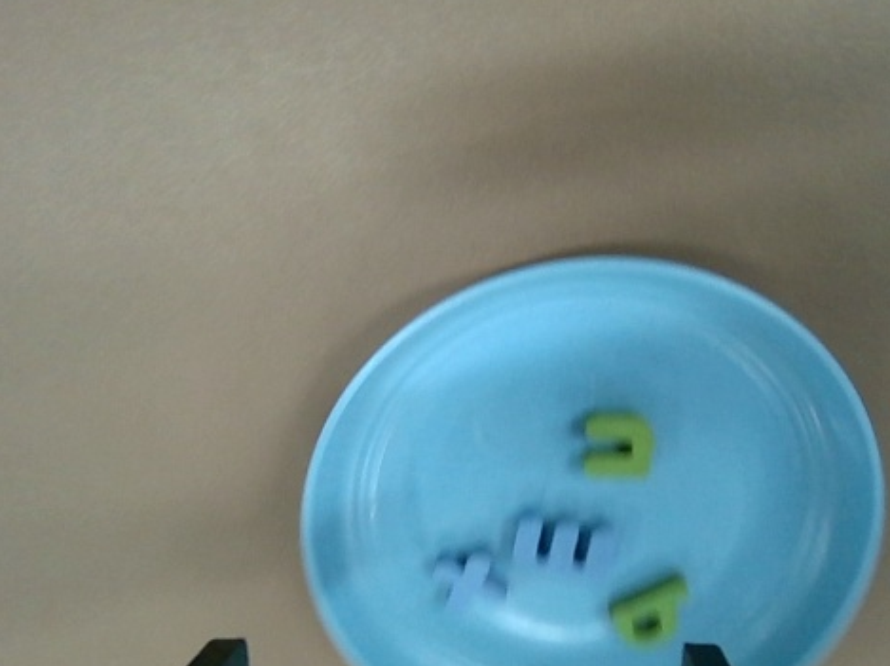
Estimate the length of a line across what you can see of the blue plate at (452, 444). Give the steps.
Real size ≈ 19.7 cm
Edge pixels: (328, 630), (852, 388)
Apparent size = √((852 - 328)² + (630 - 388)²) = 577 px
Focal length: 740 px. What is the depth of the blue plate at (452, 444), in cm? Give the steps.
Depth = focal length × real size / apparent size = 740 × 19.7 / 577 = 25.3 cm
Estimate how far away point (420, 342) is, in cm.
23.8
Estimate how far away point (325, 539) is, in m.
0.258
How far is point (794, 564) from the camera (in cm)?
27.8
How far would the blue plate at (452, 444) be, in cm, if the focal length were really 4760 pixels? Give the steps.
Depth = focal length × real size / apparent size = 4760 × 19.7 / 577 = 162.5 cm
